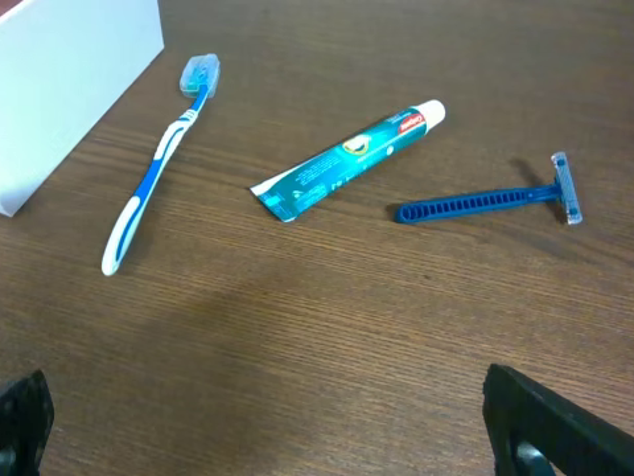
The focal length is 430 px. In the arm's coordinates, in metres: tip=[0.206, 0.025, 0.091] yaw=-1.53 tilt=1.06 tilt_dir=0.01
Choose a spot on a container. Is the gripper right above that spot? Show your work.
Container: pixel (8, 106)
Where the gripper would land: (244, 466)
Gap right in the image ~ -0.126 m
Gap up in the image ~ 0.153 m
Image right, in the arm's axes = (cos(yaw), sin(yaw)) = (cos(-1.53), sin(-1.53)) = (0.041, -0.999)
Image up, in the arm's axes = (-sin(yaw), cos(yaw)) = (0.999, 0.041)
Move = gap right * image right + gap up * image up = -0.126 * (0.041, -0.999) + 0.153 * (0.999, 0.041) = (0.148, 0.132) m
New position = tip + move = (0.206, 0.025) + (0.148, 0.132) = (0.354, 0.157) m
Length of the move = sqrt(0.148**2 + 0.132**2) = 0.198 m
Lined up (within 0.02 m)? 0.198 >= 0.02, so no
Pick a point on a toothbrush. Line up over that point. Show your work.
Toothbrush: pixel (155, 165)
Where the gripper would land: (244, 466)
Gap right in the image ~ -0.059 m
Gap up in the image ~ 0.160 m
Image right, in the arm's axes = (cos(yaw), sin(yaw)) = (cos(-1.53), sin(-1.53)) = (0.041, -0.999)
Image up, in the arm's axes = (-sin(yaw), cos(yaw)) = (0.999, 0.041)
Move = gap right * image right + gap up * image up = -0.059 * (0.041, -0.999) + 0.160 * (0.999, 0.041) = (0.157, 0.066) m
New position = tip + move = (0.206, 0.025) + (0.157, 0.066) = (0.363, 0.091) m
Length of the move = sqrt(0.157**2 + 0.066**2) = 0.170 m
Lined up to begin with (within 0.02 m)? 0.170 >= 0.02, so no
